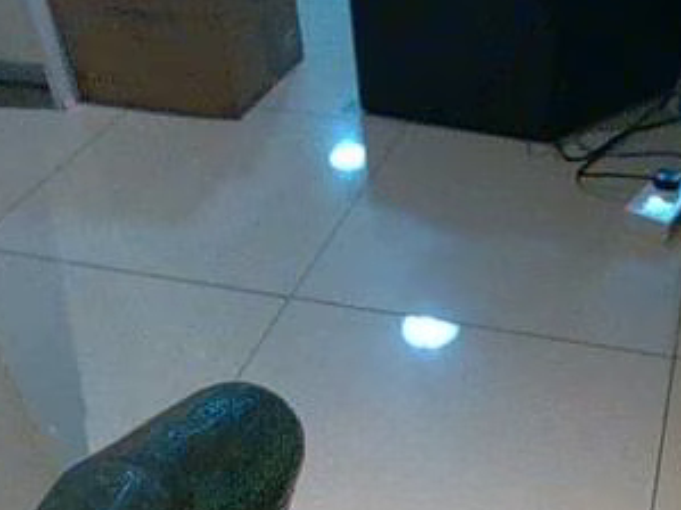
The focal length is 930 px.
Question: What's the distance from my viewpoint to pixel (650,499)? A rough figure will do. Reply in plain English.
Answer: The depth is 0.93 m.

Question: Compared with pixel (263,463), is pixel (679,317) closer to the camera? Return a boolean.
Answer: False

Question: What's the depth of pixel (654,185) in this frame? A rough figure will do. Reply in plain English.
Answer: Estimated at 1.36 m.

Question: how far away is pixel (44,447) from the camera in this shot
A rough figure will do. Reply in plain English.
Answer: Somewhere near 0.82 m.

